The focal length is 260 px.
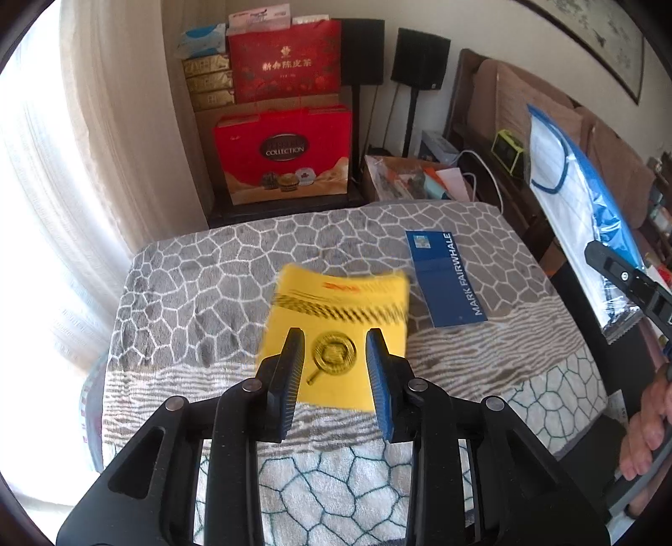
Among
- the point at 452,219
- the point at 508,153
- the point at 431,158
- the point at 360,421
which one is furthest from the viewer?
the point at 431,158

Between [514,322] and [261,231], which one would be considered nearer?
[514,322]

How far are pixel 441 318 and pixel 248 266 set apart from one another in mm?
222

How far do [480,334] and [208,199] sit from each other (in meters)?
0.71

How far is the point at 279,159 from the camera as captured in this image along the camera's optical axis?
1.907 feet

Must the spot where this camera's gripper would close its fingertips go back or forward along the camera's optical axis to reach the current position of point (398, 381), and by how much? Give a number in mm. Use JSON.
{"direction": "back", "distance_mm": 50}

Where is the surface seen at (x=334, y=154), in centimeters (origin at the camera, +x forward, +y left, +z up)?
(60.5, -0.3, 28.8)

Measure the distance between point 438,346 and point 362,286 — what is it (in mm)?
97

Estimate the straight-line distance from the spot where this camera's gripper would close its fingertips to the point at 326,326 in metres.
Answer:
0.09

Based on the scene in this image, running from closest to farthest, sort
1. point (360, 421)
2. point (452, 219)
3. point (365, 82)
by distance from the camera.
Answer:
1. point (360, 421)
2. point (452, 219)
3. point (365, 82)

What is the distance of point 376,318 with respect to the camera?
22.6 cm

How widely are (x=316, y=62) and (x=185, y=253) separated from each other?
0.54 meters

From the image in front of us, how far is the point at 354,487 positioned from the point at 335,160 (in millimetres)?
647

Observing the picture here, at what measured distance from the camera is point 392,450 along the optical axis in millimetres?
168

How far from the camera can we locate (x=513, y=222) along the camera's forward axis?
1.704 ft

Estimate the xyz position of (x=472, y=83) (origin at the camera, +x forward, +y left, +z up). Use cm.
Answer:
(72.3, -55.5, 74.5)

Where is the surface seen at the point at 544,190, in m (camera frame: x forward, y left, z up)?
(0.195, -0.219, 0.083)

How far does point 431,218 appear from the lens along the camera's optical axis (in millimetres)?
358

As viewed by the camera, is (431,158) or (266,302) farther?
(431,158)

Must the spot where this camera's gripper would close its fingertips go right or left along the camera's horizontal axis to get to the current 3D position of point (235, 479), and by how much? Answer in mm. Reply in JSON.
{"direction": "left", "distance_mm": 21}

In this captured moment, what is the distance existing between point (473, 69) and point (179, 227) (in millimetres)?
1156

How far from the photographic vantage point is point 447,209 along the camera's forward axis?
0.38 metres

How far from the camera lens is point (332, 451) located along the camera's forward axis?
169 millimetres

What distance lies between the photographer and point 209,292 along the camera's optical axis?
0.877ft

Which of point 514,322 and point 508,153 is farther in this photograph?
point 508,153

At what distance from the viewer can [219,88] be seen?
1.617 ft

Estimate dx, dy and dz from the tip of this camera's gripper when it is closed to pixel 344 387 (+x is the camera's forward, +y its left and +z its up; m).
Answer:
(0.068, -0.009, -0.062)
